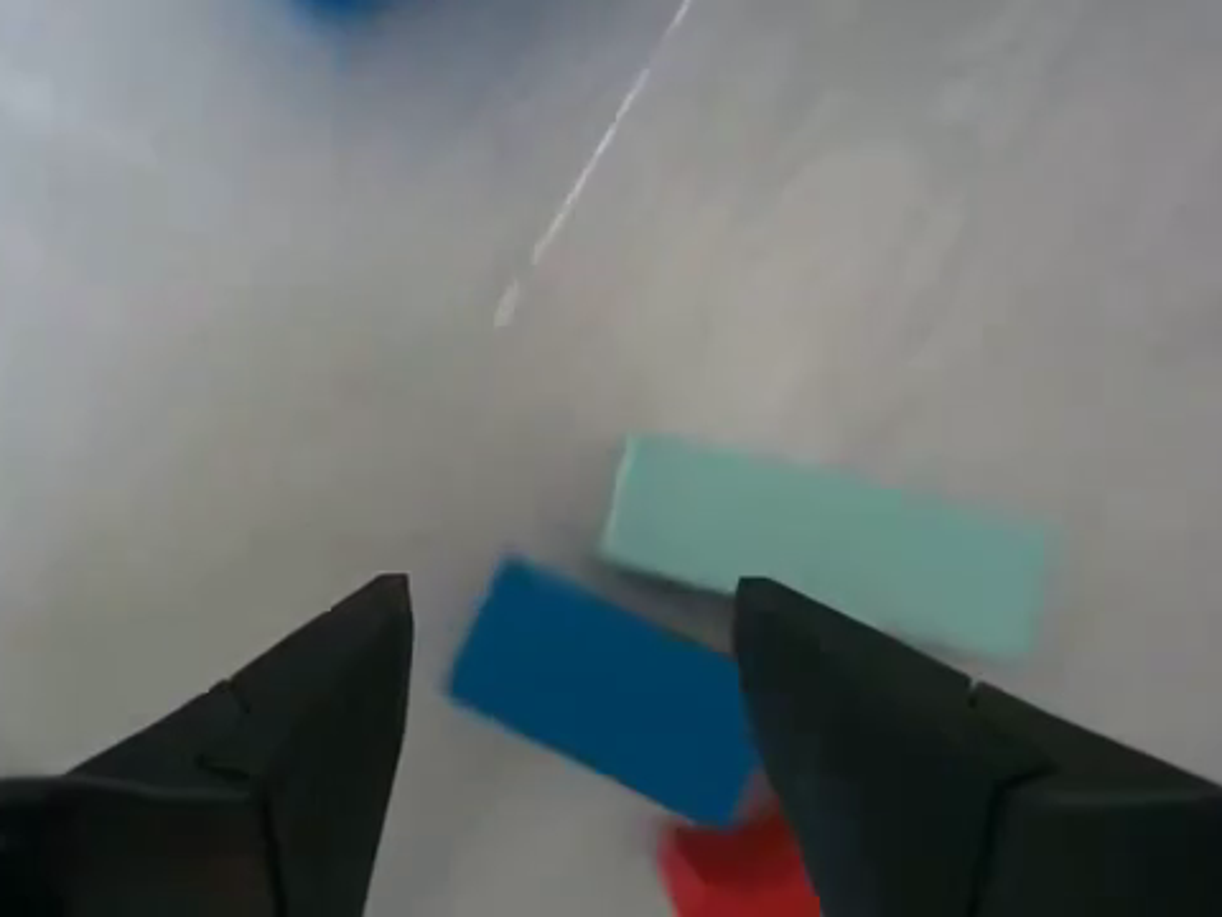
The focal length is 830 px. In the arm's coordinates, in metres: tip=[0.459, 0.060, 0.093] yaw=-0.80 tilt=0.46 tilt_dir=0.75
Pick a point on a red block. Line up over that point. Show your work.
Red block: at (749, 864)
Going straight down, the gripper lands at: (545, 589)
Error right in the image ≈ 0.045 m
Error up in the image ≈ -0.062 m
Image right, in the arm's axes = (cos(yaw), sin(yaw)) = (cos(-0.80), sin(-0.80)) = (0.697, -0.717)
Image up, in the arm's axes = (-sin(yaw), cos(yaw)) = (0.717, 0.697)
Move = error right * image right + error up * image up = 0.045 * (0.697, -0.717) + (-0.062) * (0.717, 0.697) = (-0.013, -0.075) m
Goal = tip + move = (0.459, 0.060) + (-0.013, -0.075) = (0.446, -0.015) m
Distance to move = sqrt((-0.013)^2 + (-0.075)^2) = 0.076 m
Lined up already (within 0.02 m)? 0.076 >= 0.02, so no
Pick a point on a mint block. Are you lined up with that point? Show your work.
Mint block: at (828, 541)
Going straight down, the gripper lands at: (545, 589)
Error right in the image ≈ 0.063 m
Error up in the image ≈ 0.010 m
Image right, in the arm's axes = (cos(yaw), sin(yaw)) = (cos(-0.80), sin(-0.80)) = (0.697, -0.717)
Image up, in the arm's axes = (-sin(yaw), cos(yaw)) = (0.717, 0.697)
Move = error right * image right + error up * image up = 0.063 * (0.697, -0.717) + 0.010 * (0.717, 0.697) = (0.051, -0.038) m
Goal = tip + move = (0.459, 0.060) + (0.051, -0.038) = (0.510, 0.022) m
Distance to move = sqrt(0.051^2 + (-0.038)^2) = 0.064 m
Lined up (within 0.02 m)? 0.064 >= 0.02, so no
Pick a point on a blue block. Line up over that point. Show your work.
Blue block: at (602, 689)
Going straight down, the gripper lands at: (545, 589)
Error right in the image ≈ 0.012 m
Error up in the image ≈ -0.022 m
Image right, in the arm's axes = (cos(yaw), sin(yaw)) = (cos(-0.80), sin(-0.80)) = (0.697, -0.717)
Image up, in the arm's axes = (-sin(yaw), cos(yaw)) = (0.717, 0.697)
Move = error right * image right + error up * image up = 0.012 * (0.697, -0.717) + (-0.022) * (0.717, 0.697) = (-0.007, -0.024) m
Goal = tip + move = (0.459, 0.060) + (-0.007, -0.024) = (0.452, 0.036) m
Distance to move = sqrt((-0.007)^2 + (-0.024)^2) = 0.025 m
Lined up already (within 0.02 m)? 0.025 >= 0.02, so no
